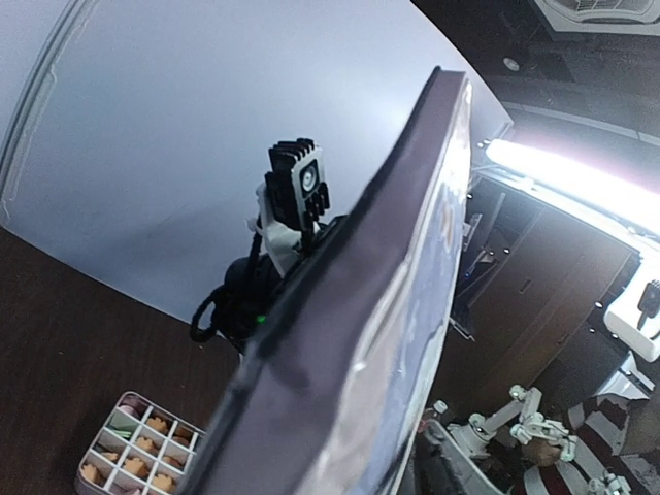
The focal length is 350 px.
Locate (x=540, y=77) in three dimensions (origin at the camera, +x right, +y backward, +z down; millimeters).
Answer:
(1515, -2065, -1348)

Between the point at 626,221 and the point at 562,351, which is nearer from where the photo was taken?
the point at 626,221

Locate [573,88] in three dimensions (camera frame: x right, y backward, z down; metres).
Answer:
(1.650, -1.855, -1.189)

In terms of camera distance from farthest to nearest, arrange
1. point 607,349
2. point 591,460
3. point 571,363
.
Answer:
1. point 571,363
2. point 607,349
3. point 591,460

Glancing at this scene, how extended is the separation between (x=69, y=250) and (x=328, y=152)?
66.9cm

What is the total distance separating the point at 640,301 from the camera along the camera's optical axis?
0.390 m

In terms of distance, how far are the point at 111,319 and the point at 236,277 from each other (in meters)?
0.491

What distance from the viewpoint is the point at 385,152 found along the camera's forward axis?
31.29 inches

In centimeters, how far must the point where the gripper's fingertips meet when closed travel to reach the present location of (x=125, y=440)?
44.8

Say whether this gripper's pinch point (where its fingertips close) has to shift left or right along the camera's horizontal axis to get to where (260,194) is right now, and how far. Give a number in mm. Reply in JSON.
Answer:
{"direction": "left", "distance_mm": 50}

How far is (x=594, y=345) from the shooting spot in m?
2.867

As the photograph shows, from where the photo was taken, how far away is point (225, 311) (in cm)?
34.3

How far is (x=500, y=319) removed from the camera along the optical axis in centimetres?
280.9

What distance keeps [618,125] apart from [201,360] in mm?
2675

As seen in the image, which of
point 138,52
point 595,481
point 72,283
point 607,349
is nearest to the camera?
point 138,52

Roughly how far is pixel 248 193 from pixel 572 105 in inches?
98.40

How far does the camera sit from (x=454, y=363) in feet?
9.696

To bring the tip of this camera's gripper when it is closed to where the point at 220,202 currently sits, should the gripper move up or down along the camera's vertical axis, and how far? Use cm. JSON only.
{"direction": "up", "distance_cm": 17.6}

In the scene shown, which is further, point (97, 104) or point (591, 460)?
point (591, 460)

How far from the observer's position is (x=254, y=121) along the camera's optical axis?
68.3 centimetres

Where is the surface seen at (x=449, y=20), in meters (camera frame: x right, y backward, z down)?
(0.888, -2.252, -1.909)

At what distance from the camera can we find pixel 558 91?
2012mm

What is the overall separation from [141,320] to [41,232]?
13.65 inches

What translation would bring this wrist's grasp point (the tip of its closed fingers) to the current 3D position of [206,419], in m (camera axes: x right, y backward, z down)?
(-0.247, -0.478, 0.248)

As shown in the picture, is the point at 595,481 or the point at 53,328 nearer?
the point at 53,328

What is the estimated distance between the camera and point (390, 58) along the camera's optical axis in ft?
2.286

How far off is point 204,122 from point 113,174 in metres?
0.235
